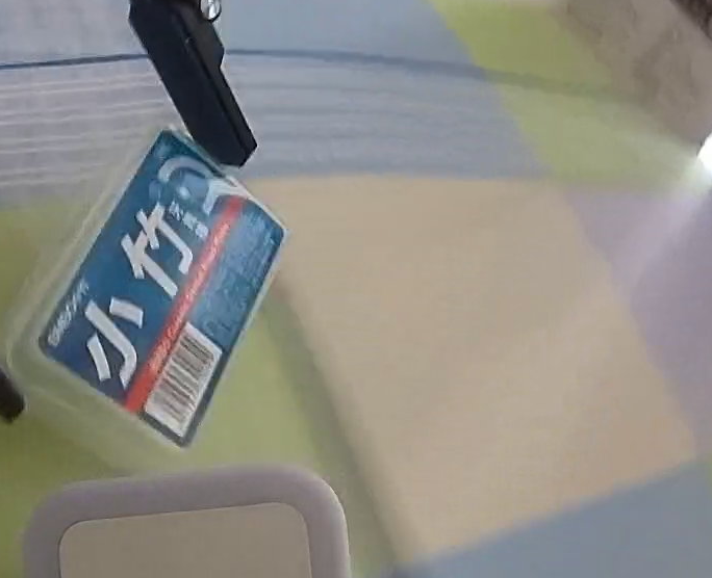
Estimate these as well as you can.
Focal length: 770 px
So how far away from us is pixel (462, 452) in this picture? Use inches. 10.0 in
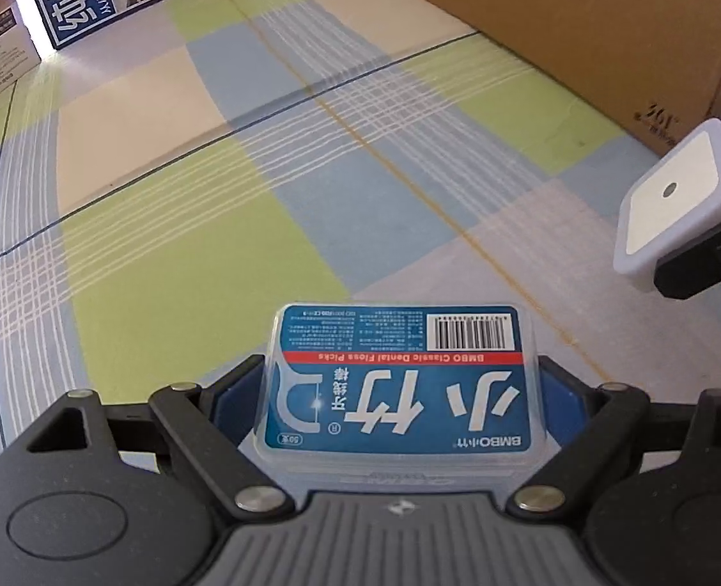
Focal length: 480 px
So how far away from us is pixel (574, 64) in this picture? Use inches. 11.7 in
